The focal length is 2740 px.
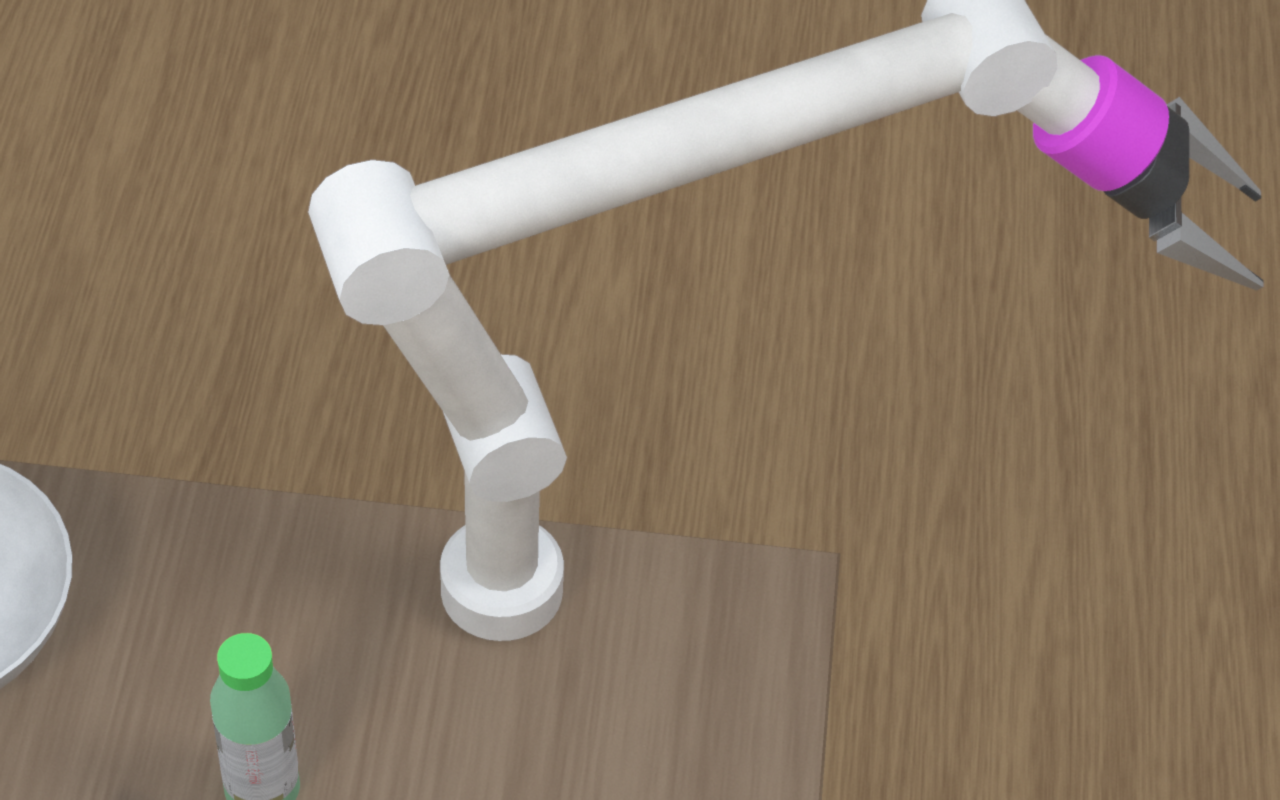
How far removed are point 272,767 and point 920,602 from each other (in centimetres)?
121.9

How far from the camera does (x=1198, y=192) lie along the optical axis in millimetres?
3054

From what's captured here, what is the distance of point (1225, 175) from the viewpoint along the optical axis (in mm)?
1712

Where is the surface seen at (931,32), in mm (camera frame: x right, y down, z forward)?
(165, -209, 1555)

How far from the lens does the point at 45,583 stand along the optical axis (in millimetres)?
1687

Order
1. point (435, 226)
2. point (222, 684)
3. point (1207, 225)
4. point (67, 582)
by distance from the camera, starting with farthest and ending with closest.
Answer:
point (1207, 225) → point (67, 582) → point (222, 684) → point (435, 226)

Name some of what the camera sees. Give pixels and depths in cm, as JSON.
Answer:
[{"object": "bottle", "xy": [253, 723], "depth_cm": 154.3}]

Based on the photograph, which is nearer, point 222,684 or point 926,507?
point 222,684

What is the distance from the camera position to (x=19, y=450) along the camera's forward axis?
277.0cm

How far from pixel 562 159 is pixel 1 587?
1.644 ft

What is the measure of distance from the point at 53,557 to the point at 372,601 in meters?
0.198

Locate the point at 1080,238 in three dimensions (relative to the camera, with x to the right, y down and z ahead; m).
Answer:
(0.483, -0.177, 3.005)

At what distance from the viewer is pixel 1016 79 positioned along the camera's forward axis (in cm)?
157.3

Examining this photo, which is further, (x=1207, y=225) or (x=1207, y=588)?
(x=1207, y=225)

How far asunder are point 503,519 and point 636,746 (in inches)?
6.47

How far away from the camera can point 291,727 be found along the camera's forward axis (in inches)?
62.14

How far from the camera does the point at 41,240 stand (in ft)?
9.654

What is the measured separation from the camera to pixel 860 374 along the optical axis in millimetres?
2874
